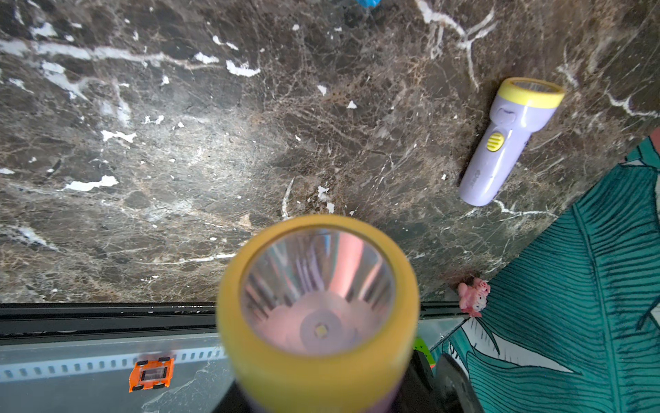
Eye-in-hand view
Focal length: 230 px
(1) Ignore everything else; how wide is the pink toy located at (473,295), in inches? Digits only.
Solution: 2.2
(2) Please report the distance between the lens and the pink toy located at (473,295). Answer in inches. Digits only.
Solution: 17.1
